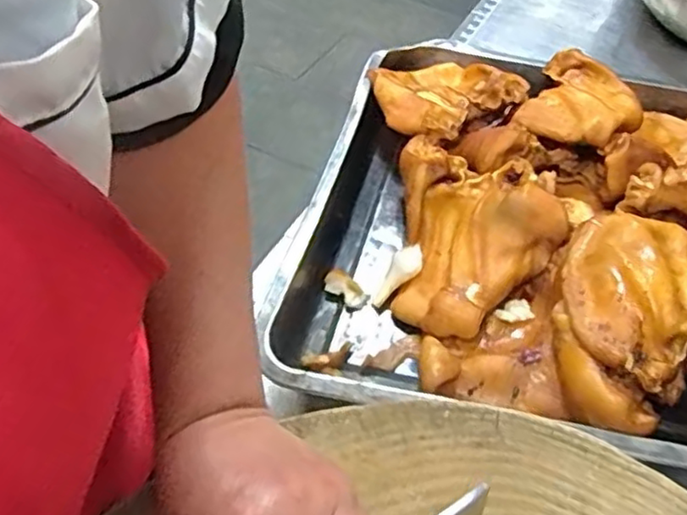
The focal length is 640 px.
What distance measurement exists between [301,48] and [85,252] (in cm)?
214.5

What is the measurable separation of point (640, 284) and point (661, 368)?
0.056 m

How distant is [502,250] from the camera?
48.6cm

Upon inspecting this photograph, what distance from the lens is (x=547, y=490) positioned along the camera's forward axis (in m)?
0.348

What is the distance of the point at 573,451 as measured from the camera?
1.171 ft

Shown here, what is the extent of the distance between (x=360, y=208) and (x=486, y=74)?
0.186 meters

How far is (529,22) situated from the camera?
0.776 m

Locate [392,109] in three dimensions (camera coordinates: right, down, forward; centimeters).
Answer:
(4.7, -13.9, 59.4)

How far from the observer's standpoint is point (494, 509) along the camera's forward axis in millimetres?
347

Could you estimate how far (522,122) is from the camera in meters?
0.559

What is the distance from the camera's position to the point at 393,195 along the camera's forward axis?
23.29 inches

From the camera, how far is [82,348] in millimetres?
201

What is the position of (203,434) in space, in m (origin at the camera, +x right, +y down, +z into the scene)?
(-0.062, 0.081, 0.329)

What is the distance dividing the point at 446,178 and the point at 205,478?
0.311m

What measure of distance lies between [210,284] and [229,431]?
72 mm

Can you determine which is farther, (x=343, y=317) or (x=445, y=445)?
(x=343, y=317)

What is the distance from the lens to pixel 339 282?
522 millimetres

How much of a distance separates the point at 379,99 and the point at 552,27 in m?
0.313

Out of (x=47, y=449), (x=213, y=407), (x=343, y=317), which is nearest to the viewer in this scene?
(x=47, y=449)

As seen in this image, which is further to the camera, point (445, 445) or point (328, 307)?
point (328, 307)

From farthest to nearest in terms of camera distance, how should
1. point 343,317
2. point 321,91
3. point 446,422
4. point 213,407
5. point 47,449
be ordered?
point 321,91
point 343,317
point 446,422
point 213,407
point 47,449

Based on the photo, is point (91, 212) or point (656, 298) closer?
point (91, 212)

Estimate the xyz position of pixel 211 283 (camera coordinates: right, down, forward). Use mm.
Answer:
(-64, 12, 345)
